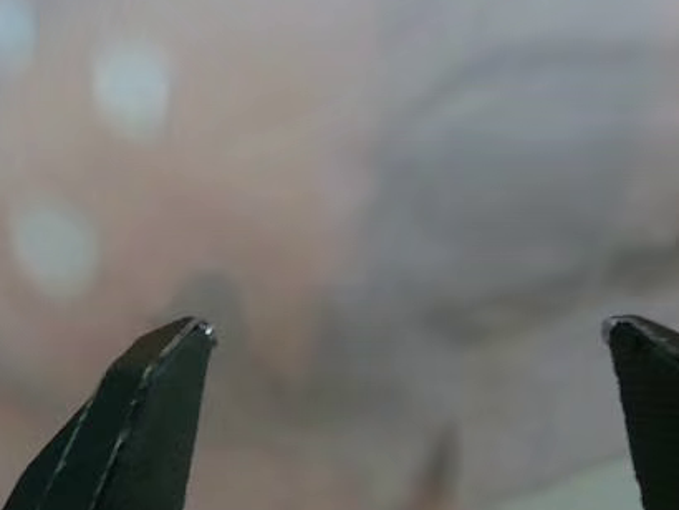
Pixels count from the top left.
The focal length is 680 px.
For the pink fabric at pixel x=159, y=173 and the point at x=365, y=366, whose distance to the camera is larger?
Between the point at x=365, y=366 and the pink fabric at pixel x=159, y=173, the one that lies farther from the camera is the point at x=365, y=366.
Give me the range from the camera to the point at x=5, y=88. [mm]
The estimated depth of the point at x=5, y=88 from the camera is 112mm.
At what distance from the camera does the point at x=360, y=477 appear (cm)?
The depth of the point at x=360, y=477 is 14.8cm.
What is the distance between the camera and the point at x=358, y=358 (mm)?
In this image, the depth of the point at x=358, y=358 is roughly 131mm.
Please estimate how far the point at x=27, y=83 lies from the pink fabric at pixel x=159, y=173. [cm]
Measured in 3D, the distance from the point at x=27, y=83 to the pink fabric at pixel x=159, y=173 is 2.6cm.
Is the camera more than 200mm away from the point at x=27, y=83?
no
